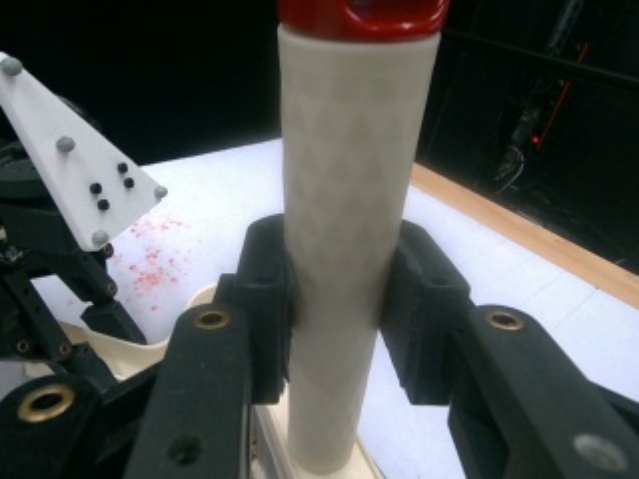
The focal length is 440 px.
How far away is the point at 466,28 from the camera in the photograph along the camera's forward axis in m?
1.31

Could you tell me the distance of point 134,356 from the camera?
0.25 m

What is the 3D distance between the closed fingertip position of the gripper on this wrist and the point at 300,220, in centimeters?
3.4

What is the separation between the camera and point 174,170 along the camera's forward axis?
0.47 metres

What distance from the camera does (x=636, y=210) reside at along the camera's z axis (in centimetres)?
155.1

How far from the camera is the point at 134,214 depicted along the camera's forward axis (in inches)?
7.29

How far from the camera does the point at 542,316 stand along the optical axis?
35.8cm

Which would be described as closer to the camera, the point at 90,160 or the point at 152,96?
the point at 90,160

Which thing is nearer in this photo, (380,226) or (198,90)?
(380,226)

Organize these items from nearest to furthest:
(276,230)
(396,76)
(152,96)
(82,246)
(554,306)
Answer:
(396,76), (276,230), (82,246), (554,306), (152,96)

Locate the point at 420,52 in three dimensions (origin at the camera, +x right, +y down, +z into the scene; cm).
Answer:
(1.5, -2.7, 6.4)

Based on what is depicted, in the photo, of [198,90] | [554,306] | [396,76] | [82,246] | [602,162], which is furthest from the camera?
[602,162]

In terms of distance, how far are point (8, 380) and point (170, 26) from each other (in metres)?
0.94

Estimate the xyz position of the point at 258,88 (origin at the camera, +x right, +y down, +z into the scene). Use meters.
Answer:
(-0.184, -0.453, 1.293)

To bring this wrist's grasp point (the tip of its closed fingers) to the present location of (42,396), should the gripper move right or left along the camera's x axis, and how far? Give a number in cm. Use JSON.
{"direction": "left", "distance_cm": 4.0}

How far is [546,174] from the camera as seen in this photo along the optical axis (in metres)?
1.87

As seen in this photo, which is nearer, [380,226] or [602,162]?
[380,226]

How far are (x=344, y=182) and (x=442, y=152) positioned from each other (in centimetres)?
155.4

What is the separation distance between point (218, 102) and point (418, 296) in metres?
1.22

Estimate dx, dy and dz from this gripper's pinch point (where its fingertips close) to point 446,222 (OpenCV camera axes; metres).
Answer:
(0.129, -0.024, 0.348)

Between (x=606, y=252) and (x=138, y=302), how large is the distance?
1.82 m

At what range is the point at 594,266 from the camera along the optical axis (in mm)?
463

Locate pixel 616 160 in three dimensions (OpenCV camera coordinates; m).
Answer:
(1.054, -0.282, 1.593)

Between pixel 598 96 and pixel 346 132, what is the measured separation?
1.92 meters

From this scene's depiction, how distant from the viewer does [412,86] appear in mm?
67

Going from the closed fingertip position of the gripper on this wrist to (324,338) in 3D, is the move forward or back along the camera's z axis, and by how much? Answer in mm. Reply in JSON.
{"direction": "back", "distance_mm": 19}

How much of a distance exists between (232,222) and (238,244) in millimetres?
35
